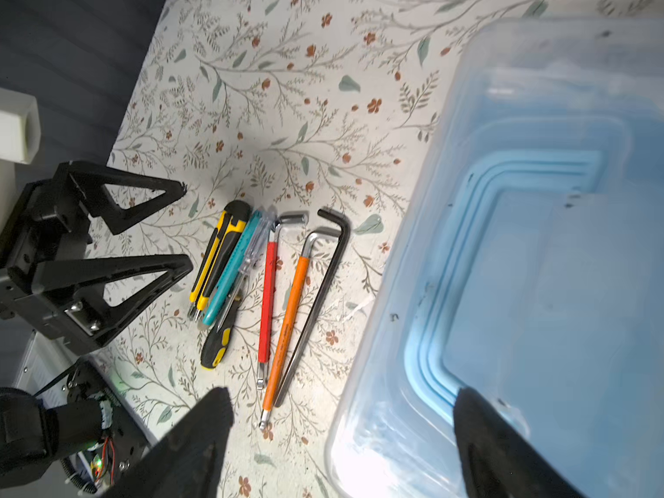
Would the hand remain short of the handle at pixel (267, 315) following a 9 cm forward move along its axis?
yes

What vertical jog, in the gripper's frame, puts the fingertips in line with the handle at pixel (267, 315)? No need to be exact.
It's 0.14 m down.

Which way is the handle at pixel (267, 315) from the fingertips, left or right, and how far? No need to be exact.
Around 0.08 m left.

